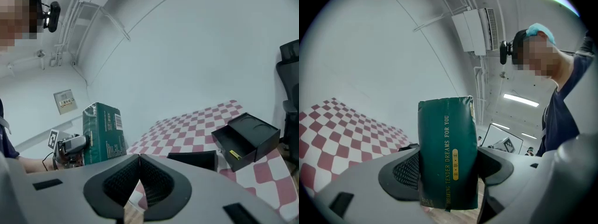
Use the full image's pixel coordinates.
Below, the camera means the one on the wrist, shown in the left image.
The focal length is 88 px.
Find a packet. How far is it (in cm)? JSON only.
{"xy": [104, 133], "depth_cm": 19.3}
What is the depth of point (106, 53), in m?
1.44
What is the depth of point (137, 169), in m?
0.10
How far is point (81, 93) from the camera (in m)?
2.13
